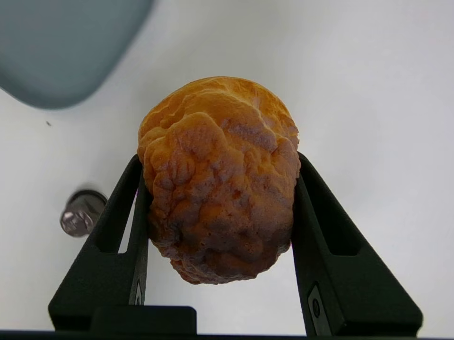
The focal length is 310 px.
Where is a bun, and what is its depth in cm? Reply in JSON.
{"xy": [218, 131], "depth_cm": 9.6}
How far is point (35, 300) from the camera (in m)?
0.24
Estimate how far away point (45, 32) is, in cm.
21.7
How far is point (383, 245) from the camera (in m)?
0.23
